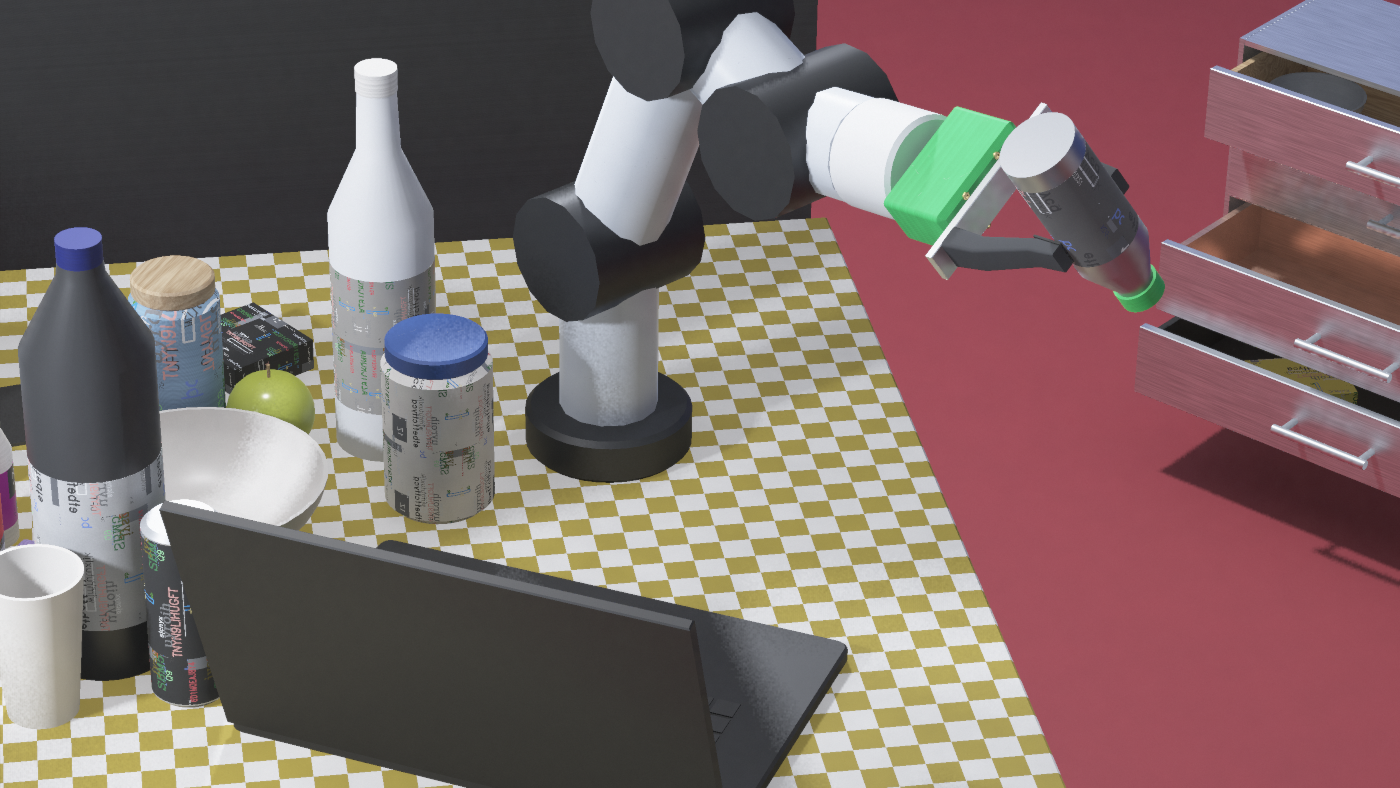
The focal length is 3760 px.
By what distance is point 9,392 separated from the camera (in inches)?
111.59

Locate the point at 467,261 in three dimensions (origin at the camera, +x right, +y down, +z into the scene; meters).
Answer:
(-0.187, -0.107, 3.031)

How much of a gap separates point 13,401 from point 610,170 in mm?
524

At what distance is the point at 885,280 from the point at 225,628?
2.55 m

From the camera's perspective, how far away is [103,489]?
2438 mm

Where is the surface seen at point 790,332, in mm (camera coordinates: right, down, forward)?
(71, -48, 2937)

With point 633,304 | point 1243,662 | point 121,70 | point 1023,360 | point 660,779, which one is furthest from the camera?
point 1023,360

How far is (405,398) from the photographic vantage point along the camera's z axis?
2.63 metres

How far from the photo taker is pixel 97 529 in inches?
96.54

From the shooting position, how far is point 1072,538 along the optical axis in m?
4.32

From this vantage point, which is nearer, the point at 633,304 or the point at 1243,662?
the point at 633,304

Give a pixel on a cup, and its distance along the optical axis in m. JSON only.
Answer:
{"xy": [41, 634], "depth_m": 2.418}

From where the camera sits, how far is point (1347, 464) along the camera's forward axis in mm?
4237

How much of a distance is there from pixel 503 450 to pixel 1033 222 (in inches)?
91.19

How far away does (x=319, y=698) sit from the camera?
7.865ft

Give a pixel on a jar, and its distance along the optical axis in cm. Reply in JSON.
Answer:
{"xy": [438, 418], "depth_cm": 263.6}

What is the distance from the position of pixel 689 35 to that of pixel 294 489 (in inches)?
18.20

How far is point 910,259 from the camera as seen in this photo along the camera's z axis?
4.91 metres

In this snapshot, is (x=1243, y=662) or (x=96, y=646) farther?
(x=1243, y=662)
